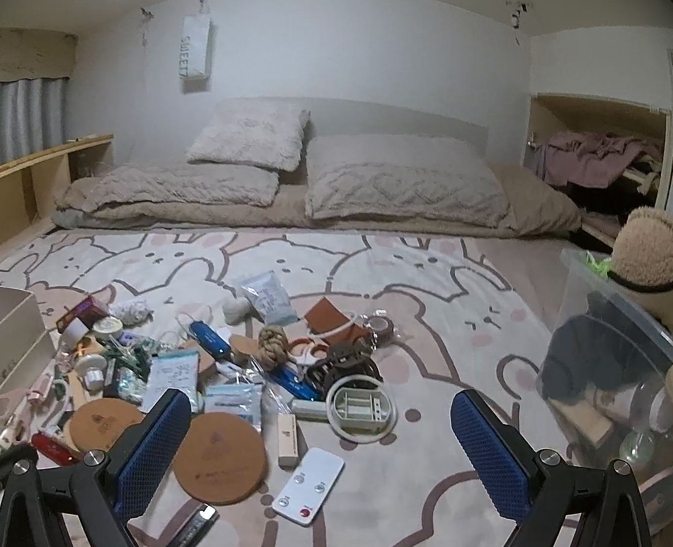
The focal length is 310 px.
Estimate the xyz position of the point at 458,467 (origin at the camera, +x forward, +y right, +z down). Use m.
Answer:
(0.256, 0.131, 0.199)

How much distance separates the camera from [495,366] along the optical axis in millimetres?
403

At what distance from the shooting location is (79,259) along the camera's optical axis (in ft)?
2.03

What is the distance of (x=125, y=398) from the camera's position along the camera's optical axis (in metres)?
0.29

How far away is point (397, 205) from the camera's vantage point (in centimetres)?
89.3

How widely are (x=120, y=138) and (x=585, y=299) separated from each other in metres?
1.68

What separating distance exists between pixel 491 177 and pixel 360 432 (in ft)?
3.20

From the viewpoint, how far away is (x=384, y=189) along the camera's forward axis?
0.89 metres

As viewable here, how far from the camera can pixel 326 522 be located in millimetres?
204

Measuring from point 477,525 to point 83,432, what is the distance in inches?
16.33

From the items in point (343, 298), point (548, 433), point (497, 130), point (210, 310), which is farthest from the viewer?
point (497, 130)

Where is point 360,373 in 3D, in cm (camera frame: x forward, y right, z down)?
(35.4, 2.9, 11.9)

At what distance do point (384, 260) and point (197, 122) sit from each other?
102.7cm

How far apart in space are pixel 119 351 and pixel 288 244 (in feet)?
1.58

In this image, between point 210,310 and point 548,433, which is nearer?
point 548,433

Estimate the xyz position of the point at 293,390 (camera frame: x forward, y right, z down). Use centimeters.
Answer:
(34.8, -5.1, 14.0)

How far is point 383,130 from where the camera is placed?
1192 millimetres

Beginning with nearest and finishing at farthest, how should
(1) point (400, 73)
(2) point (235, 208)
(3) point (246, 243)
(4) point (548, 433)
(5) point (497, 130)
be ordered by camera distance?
(4) point (548, 433), (3) point (246, 243), (2) point (235, 208), (1) point (400, 73), (5) point (497, 130)

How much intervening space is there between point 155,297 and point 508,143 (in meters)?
1.54

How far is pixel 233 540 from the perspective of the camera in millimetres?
176

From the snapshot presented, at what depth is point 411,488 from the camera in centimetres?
23.8

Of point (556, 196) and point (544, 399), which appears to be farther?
point (556, 196)

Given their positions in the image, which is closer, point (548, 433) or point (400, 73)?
point (548, 433)
